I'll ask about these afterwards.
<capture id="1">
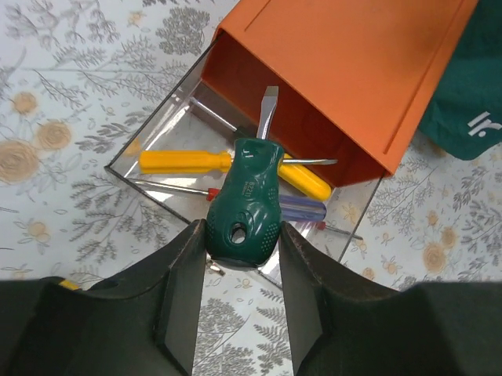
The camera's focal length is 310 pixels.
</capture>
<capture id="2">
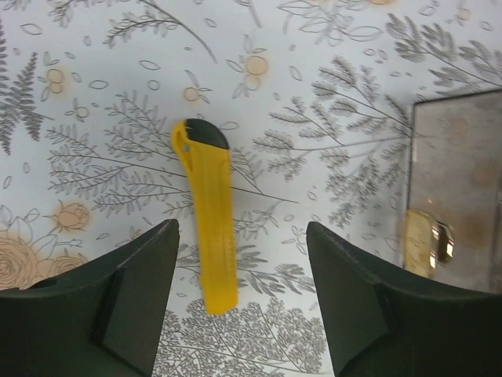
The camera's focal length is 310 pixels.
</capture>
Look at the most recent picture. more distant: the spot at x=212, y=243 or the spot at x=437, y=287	the spot at x=212, y=243
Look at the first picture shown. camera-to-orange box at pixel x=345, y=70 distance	23 cm
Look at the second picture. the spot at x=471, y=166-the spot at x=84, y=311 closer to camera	the spot at x=84, y=311
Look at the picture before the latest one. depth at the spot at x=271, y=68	20 cm
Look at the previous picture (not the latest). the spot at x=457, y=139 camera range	35 cm
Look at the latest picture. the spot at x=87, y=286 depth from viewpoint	7 cm
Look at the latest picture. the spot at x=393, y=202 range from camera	20 cm
